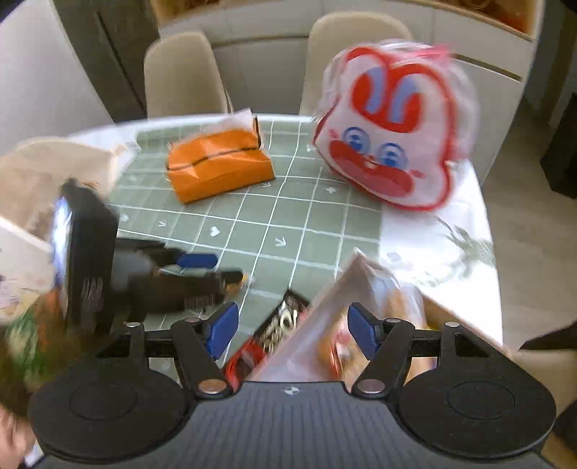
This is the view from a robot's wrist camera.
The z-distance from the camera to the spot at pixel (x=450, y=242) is 30.8 centimetres.
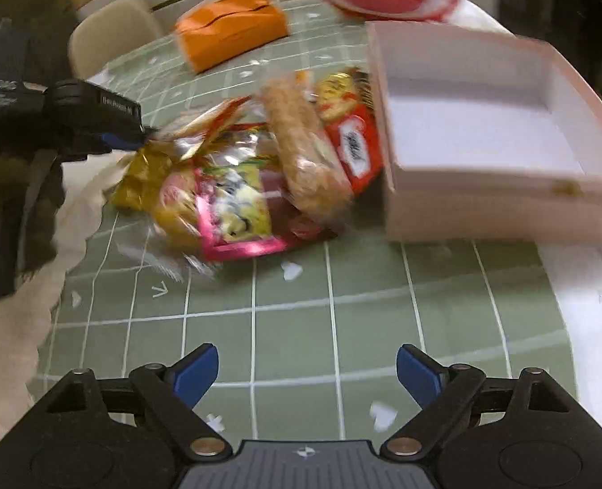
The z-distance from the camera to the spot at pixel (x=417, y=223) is 19.1 centimetres.
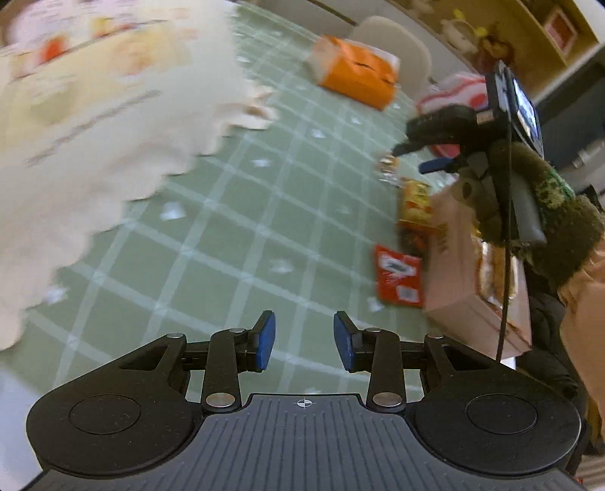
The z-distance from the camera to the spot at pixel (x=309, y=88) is 38.6 centimetres.
